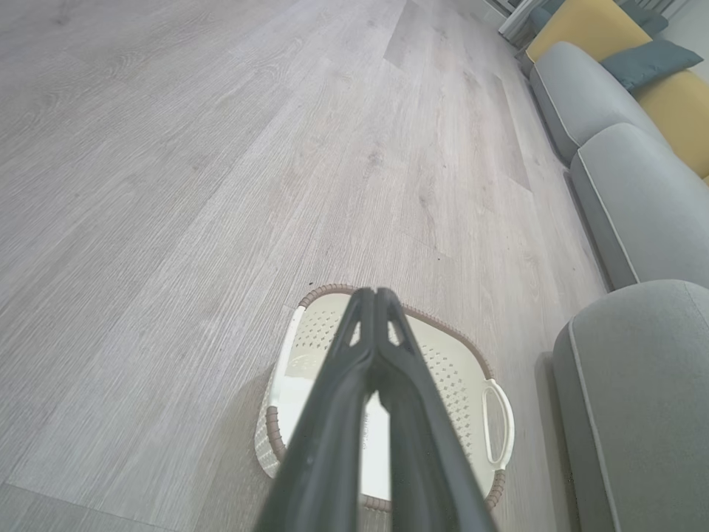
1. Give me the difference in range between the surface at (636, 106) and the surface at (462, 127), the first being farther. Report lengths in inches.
16.2in.
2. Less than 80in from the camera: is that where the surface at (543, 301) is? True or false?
True.
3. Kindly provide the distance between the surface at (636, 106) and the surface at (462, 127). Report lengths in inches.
49.3in.
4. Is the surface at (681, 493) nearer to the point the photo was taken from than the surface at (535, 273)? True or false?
True.
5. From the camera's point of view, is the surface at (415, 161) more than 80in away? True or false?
False.
